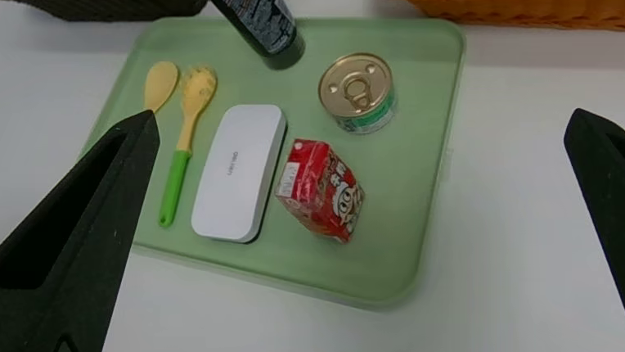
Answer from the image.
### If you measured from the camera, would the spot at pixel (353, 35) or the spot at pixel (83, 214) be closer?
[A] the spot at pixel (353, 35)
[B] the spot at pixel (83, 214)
B

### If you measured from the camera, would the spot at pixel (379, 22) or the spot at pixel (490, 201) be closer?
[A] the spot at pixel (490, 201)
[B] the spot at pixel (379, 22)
A

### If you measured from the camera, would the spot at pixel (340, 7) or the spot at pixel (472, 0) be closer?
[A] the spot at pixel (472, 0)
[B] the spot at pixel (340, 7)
A

